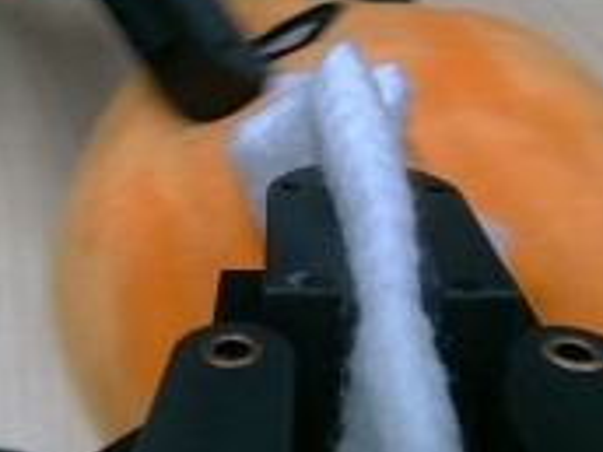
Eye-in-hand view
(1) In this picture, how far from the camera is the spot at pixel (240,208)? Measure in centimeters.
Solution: About 10.6 cm.
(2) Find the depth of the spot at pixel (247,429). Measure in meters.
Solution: Close to 0.059 m.
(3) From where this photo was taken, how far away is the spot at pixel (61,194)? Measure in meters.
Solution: It's 0.225 m away.
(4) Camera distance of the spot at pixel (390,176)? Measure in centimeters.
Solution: It's about 9.2 cm away.
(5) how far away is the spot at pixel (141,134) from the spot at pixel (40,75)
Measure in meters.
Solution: My estimate is 0.146 m.
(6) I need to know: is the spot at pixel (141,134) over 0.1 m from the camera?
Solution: yes
